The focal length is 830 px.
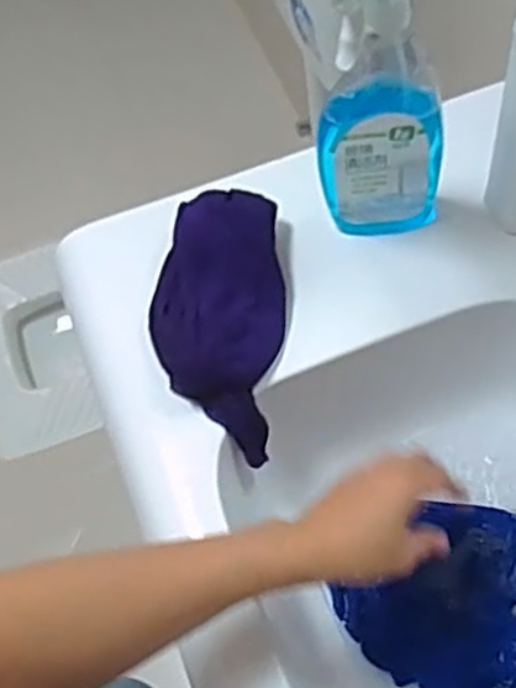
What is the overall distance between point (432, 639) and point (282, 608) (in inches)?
4.98

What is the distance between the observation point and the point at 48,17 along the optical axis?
2.401 metres

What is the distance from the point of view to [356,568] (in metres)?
0.508

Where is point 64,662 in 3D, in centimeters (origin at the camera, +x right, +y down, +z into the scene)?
(-9.7, 16.2, 42.3)

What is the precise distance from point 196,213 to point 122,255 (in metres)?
0.071

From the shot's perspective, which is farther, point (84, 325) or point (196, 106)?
point (196, 106)

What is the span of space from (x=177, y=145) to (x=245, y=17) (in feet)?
1.390

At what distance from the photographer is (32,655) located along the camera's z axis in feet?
1.331

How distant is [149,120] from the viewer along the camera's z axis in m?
2.620

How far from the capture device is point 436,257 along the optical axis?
2.329 feet

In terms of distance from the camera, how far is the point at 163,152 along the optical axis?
2.649m

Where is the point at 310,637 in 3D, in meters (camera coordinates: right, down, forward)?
(0.042, 0.238, 0.653)

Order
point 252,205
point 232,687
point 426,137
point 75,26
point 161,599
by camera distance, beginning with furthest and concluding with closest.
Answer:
point 75,26
point 252,205
point 426,137
point 232,687
point 161,599

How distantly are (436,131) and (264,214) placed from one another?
154 mm

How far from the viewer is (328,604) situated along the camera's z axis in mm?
669

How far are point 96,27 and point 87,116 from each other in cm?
24.7

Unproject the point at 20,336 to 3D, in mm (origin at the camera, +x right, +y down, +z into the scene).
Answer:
(-470, -10, 1736)

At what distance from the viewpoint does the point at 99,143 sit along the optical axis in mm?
2614

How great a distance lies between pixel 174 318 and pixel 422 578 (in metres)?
0.296

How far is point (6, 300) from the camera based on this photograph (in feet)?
5.696

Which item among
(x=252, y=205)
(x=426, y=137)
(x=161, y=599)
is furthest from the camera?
(x=252, y=205)

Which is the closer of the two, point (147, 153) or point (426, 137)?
point (426, 137)

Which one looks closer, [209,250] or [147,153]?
[209,250]
